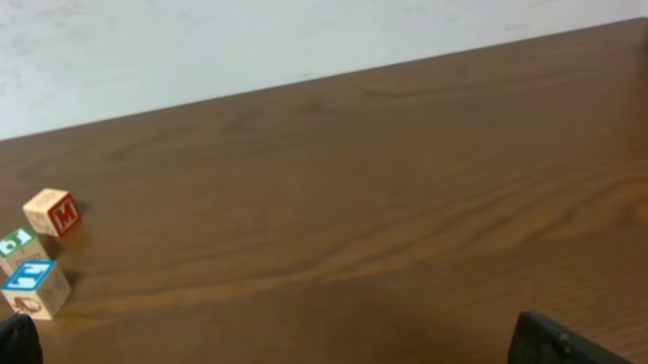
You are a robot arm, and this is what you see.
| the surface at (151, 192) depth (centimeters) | 44.0 |
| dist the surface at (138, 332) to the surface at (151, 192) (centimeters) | 16.8 |
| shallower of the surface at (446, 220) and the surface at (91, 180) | surface at (446, 220) |
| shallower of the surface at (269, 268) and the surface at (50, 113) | surface at (269, 268) |
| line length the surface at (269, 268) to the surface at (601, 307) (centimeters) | 20.7 |
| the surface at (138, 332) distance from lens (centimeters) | 30.5 |
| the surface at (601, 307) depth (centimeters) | 29.8 |
